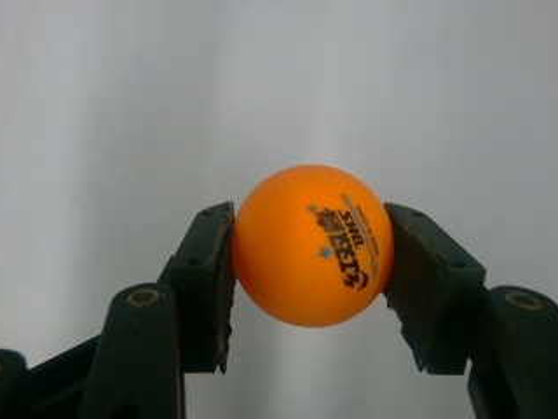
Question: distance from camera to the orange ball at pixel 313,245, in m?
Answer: Around 0.070 m

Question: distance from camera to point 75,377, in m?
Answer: Around 0.063 m

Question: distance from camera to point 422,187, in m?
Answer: Around 0.192 m

